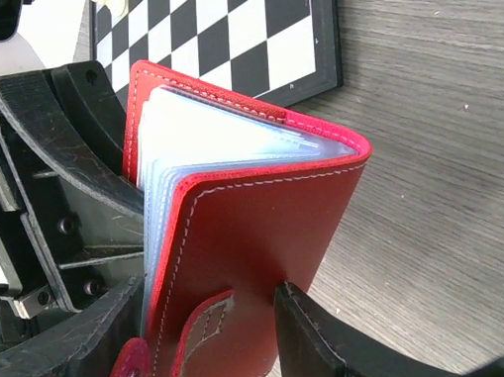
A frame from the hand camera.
Q1. To get to the wallet @ (243, 168), does the chessboard @ (254, 45) need to travel up or down in the frame?
A1. Down.

Q2. If someone dragged the wallet @ (243, 168) to the chessboard @ (254, 45), would that drag bring the object closer to the camera or farther from it?
A2. Farther.

Q3. Could you check whether the chessboard @ (254, 45) is right or left of the gripper in this image?
A3. Right.

